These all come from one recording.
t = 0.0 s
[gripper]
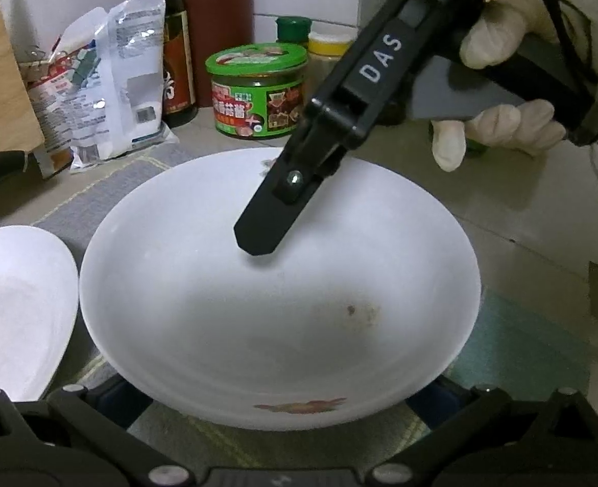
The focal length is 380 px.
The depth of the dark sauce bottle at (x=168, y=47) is 32.8 centimeters.
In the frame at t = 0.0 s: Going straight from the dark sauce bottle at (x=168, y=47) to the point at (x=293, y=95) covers 13.5 centimeters.
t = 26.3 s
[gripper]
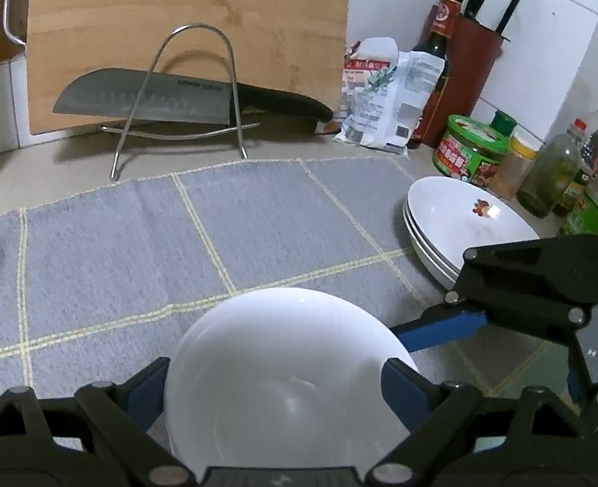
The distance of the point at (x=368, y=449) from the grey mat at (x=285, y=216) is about 23.7 centimeters.
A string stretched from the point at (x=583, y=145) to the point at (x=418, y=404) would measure 65.5 centimeters.
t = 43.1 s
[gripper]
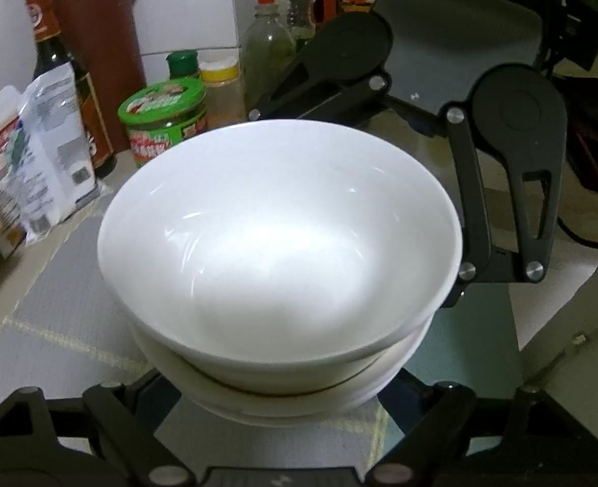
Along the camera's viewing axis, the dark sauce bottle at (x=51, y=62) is 30.4 centimeters out.
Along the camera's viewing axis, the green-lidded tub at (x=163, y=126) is 37.0 centimeters out.
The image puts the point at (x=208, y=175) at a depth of 14.6 centimeters.
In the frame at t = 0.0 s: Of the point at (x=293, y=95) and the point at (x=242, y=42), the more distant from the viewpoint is the point at (x=242, y=42).
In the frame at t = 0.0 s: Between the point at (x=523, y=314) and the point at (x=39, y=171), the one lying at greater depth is the point at (x=39, y=171).
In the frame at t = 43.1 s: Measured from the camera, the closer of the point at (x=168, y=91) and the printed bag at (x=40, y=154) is the printed bag at (x=40, y=154).
